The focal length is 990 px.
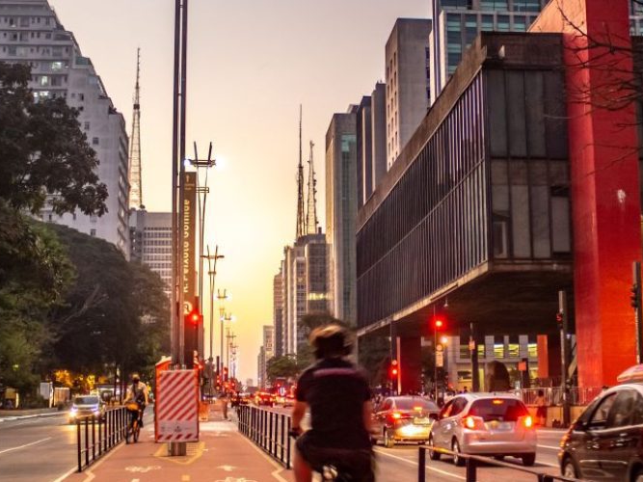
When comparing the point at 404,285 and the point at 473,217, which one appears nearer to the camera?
the point at 473,217

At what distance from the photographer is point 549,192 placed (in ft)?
169

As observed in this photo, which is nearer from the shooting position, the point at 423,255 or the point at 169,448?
the point at 169,448

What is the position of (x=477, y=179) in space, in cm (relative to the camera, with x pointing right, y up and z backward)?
(821, 323, -5260)

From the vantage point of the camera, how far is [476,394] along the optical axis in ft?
75.1

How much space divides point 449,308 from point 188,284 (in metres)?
38.7

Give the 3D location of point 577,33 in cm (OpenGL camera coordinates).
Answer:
(1280, 1039, -5018)

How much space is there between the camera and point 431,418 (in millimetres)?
28805

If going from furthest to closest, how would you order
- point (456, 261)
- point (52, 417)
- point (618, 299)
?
point (52, 417)
point (456, 261)
point (618, 299)

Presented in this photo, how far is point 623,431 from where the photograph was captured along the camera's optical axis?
1286cm

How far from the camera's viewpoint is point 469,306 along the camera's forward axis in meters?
65.3

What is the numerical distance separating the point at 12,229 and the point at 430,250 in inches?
1292

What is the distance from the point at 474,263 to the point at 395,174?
27.8 m

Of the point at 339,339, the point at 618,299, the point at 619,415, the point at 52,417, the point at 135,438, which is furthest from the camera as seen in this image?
the point at 52,417

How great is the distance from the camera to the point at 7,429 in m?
45.2

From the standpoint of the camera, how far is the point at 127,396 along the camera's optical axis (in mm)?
30578

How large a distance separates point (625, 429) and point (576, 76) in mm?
39556

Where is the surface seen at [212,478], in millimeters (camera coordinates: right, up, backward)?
(-1940, -4232, -17534)

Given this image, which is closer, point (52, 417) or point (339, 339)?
point (339, 339)

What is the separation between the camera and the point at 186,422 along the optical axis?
2363 cm

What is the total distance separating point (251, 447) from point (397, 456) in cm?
451

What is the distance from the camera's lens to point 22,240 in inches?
1546

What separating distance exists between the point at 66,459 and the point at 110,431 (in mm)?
1951
